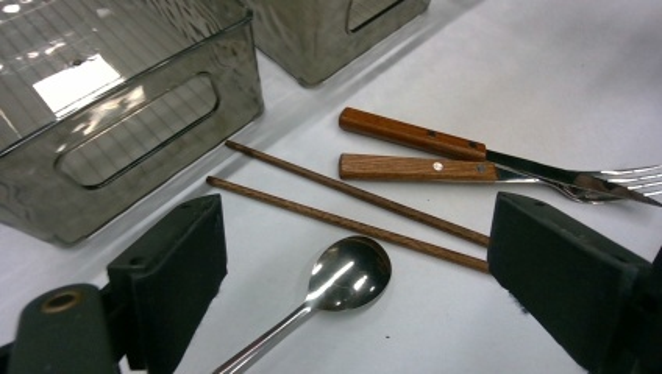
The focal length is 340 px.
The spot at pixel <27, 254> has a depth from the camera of 18.7 centimeters.
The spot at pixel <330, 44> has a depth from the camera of 22.8 centimeters.
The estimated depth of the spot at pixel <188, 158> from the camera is 20.9 centimeters.
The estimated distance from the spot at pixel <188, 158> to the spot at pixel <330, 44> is 11.9 centimeters.
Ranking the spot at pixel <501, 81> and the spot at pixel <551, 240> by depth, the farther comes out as the spot at pixel <501, 81>.
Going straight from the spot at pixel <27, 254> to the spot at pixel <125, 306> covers 18.1 centimeters.
